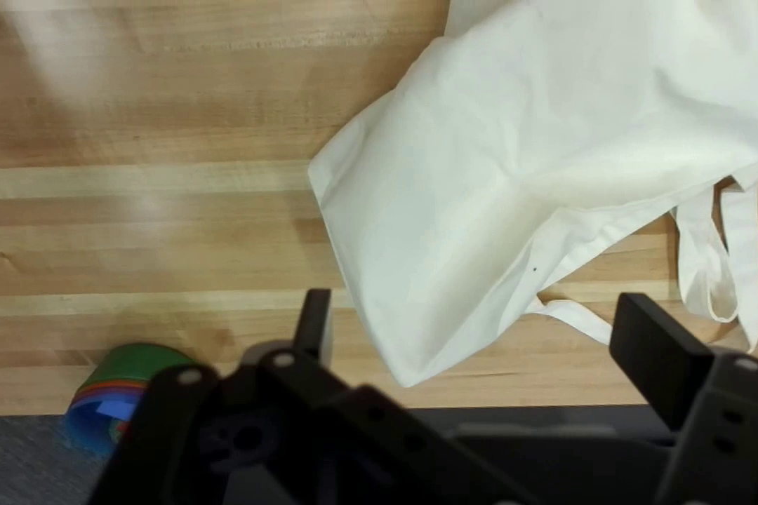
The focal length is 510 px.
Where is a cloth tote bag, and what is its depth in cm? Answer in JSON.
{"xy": [450, 196], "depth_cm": 27.0}
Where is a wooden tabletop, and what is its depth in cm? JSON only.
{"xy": [128, 253], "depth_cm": 41.5}
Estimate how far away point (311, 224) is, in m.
0.397
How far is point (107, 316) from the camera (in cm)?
46.5
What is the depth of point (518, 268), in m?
0.285
